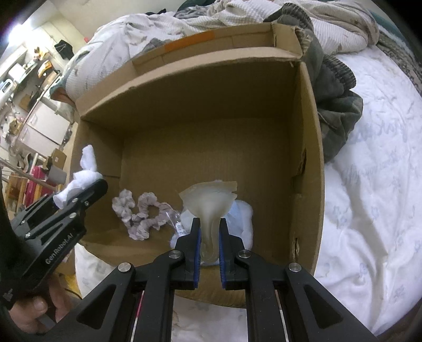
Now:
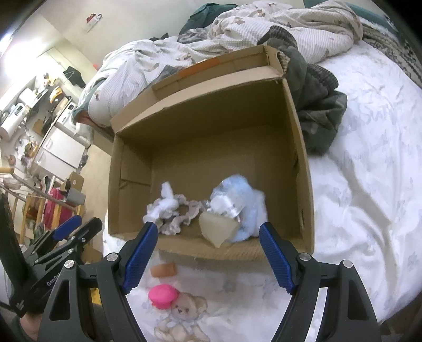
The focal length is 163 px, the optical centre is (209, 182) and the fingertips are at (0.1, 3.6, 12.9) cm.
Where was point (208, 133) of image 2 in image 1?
[191, 120]
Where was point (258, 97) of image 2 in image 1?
[259, 81]
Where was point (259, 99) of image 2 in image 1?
[260, 84]
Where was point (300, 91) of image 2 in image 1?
[313, 83]
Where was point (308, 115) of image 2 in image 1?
[319, 115]
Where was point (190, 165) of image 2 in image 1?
[166, 158]
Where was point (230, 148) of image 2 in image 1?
[217, 142]
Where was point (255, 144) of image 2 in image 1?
[248, 141]
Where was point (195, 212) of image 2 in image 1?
[165, 218]
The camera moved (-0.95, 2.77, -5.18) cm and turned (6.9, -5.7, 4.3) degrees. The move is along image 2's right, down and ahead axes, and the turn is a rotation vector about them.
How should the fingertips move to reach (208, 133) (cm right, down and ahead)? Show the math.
In image 1: (191, 120)
Lens distortion: too large to triangulate
Estimated depth ≈ 27.7 cm
Right of the camera ≈ -0.2 cm
Down from the camera ≈ -8.7 cm
Offset = (right, down, depth) - fingertips = (-0.2, -8.7, 27.7) - (0.1, 3.6, 12.9) = (-0.3, -12.3, 14.8) cm
Between the fingers? no
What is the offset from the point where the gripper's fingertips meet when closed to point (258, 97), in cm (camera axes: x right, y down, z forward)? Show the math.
In image 1: (259, 81)
Lens distortion: too large to triangulate
Estimated depth ≈ 17.5 cm
Right of the camera ≈ 6.0 cm
Down from the camera ≈ -10.6 cm
Offset = (right, down, depth) - fingertips = (6.0, -10.6, 17.5) - (0.1, 3.6, 12.9) = (5.9, -14.2, 4.6) cm
Between the fingers? no
